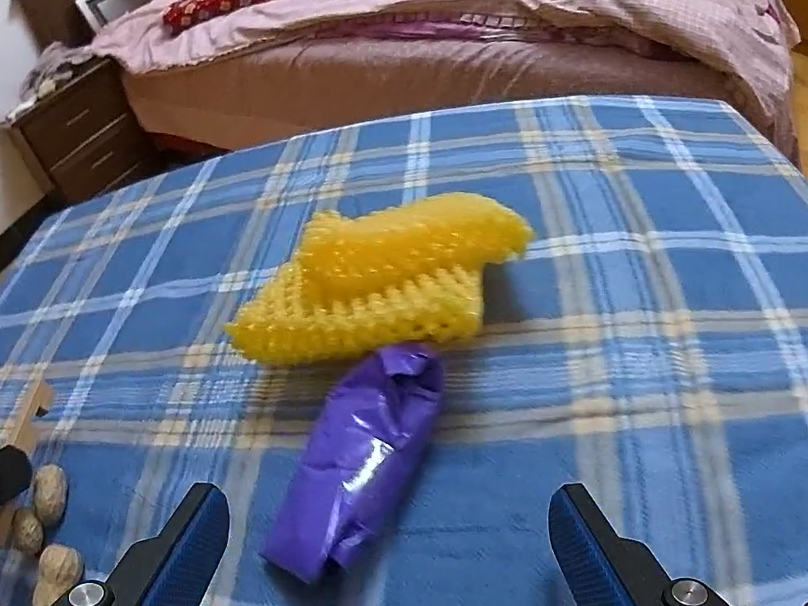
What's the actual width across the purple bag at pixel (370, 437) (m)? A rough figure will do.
~0.03 metres
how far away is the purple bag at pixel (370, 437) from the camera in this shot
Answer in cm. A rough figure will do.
~14 centimetres
